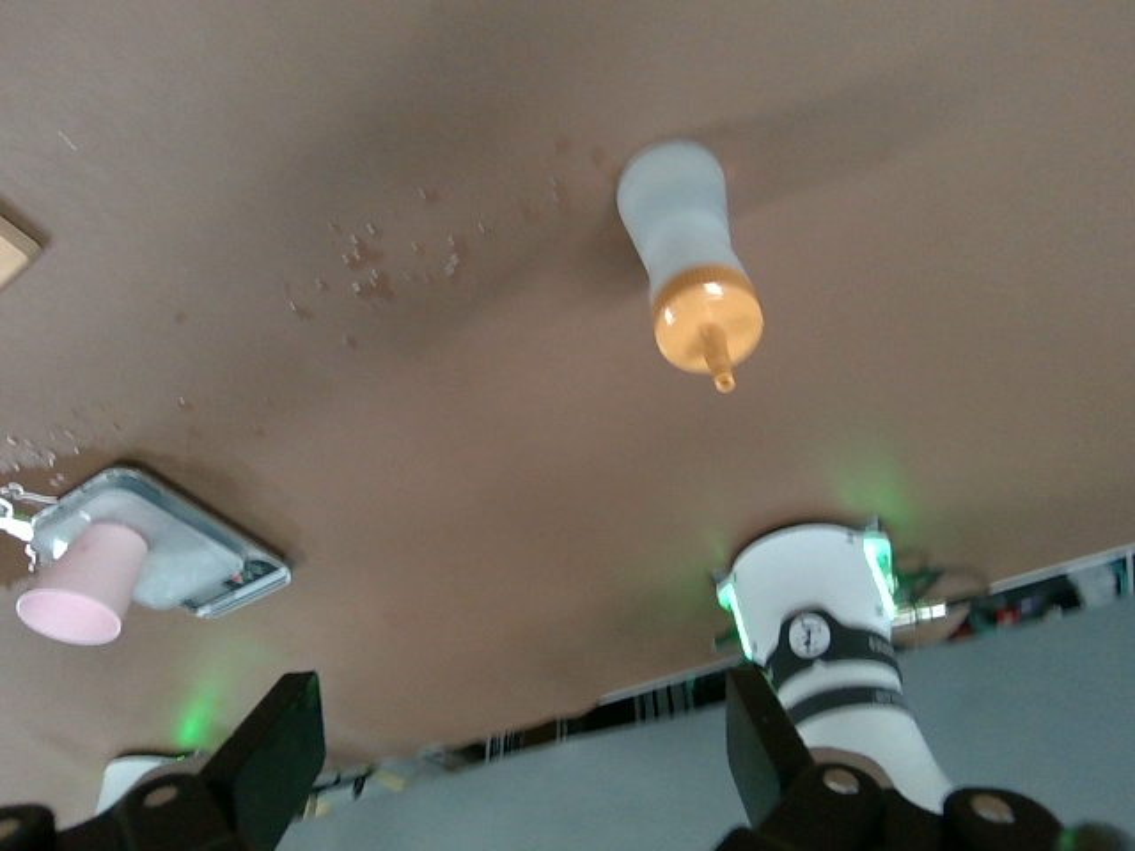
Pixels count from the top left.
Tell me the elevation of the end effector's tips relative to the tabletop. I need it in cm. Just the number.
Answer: 35.7
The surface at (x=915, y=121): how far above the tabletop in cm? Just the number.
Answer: 0.0
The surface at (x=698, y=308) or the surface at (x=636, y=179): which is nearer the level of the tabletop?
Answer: surface at (x=636, y=179)
